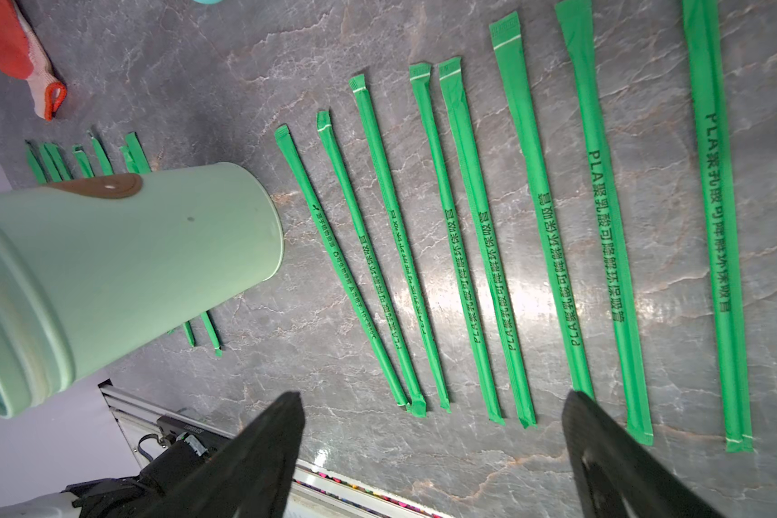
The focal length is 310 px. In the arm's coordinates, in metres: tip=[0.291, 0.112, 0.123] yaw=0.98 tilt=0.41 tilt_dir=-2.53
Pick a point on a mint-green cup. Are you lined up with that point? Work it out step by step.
Mint-green cup: at (108, 269)
Spot straight below the gripper: (496, 272)
Error right in the picture ≈ -0.190 m
Error up in the picture ≈ 0.010 m
Picture right, in the arm's axes = (cos(yaw), sin(yaw)) = (cos(0.98), sin(0.98)) = (0.557, 0.830)
Picture up, in the arm's axes = (-sin(yaw), cos(yaw)) = (-0.830, 0.557)
Move = error right × picture right + error up × picture up = -0.190 × (0.557, 0.830) + 0.010 × (-0.830, 0.557) = (-0.114, -0.152) m
New position = tip + move = (0.291, 0.112) + (-0.114, -0.152) = (0.177, -0.040) m
Distance to move = √((-0.114)² + (-0.152)²) = 0.190 m
Lined up (within 0.02 m)? 0.190 ≥ 0.02, so no
